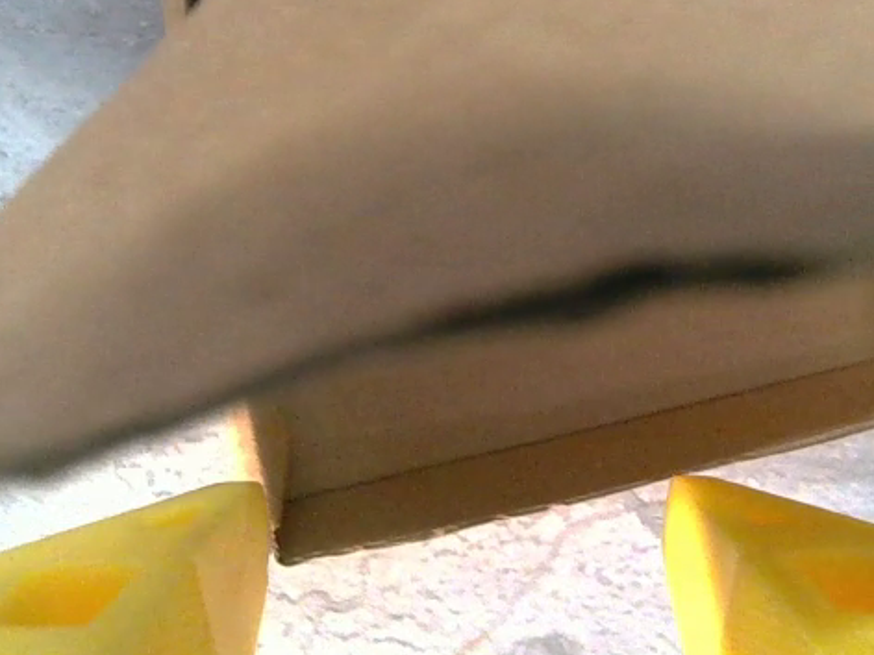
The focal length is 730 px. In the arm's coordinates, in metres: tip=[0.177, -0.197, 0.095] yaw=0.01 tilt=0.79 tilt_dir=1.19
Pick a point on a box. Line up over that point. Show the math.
Box: pixel (421, 441)
Where the gripper would land: (342, 491)
Offset right in the picture: about 0.020 m
Offset up in the picture: about 0.011 m
Picture right, in the arm's axes = (cos(yaw), sin(yaw)) = (cos(0.01), sin(0.01)) = (1.000, 0.010)
Picture up, in the arm's axes = (-sin(yaw), cos(yaw)) = (-0.010, 1.000)
Move = offset right * picture right + offset up * picture up = 0.020 * (1.000, 0.010) + 0.011 * (-0.010, 1.000) = (0.020, 0.011) m
Goal = tip + move = (0.177, -0.197) + (0.020, 0.011) = (0.197, -0.186) m
Distance to move = sqrt(0.020^2 + 0.011^2) = 0.023 m
Lined up before moving (within 0.02 m)? 0.023 >= 0.02, so no
